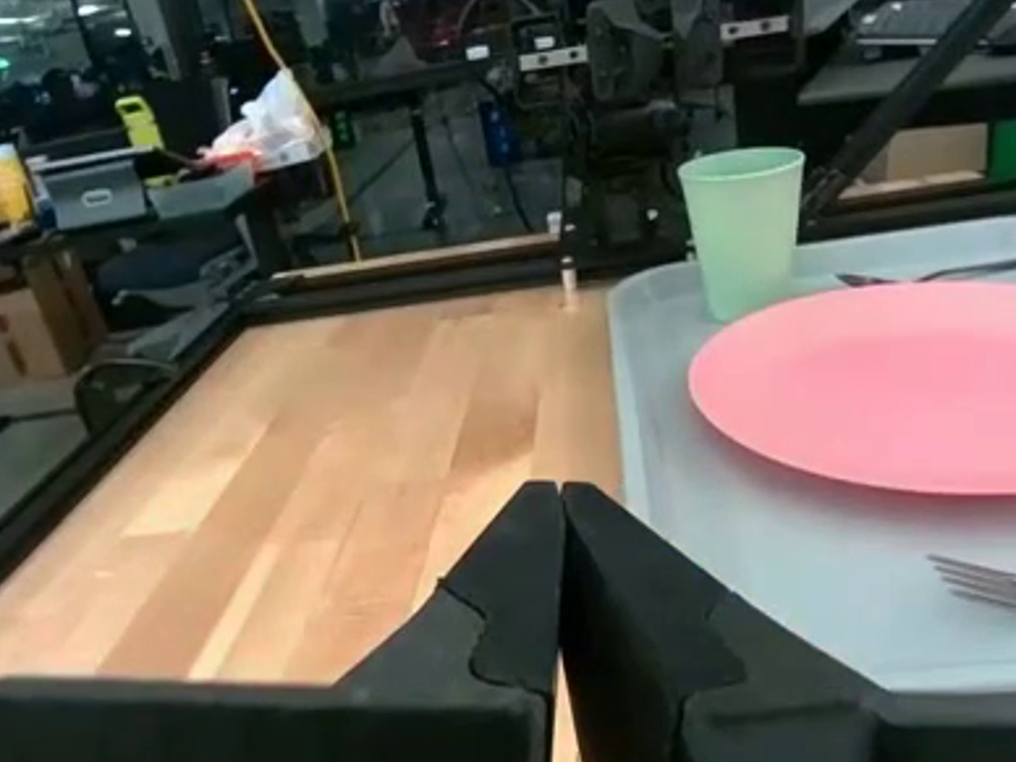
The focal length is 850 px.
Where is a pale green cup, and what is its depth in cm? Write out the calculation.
Position in the image: (742, 184)
Opposite edges: (696, 242), (798, 220)
Size in pixels = √((798 - 696)² + (242 - 220)²) = 104 px
Physical size ≈ 6.7 cm
Distance = focal length · physical size / size in pixels = 850 · 6.7 / 104 = 54.8 cm
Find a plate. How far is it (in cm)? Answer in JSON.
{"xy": [946, 388], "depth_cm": 45.6}
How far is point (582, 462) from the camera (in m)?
0.470
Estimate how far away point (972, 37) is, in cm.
63.9
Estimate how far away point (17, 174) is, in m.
2.214
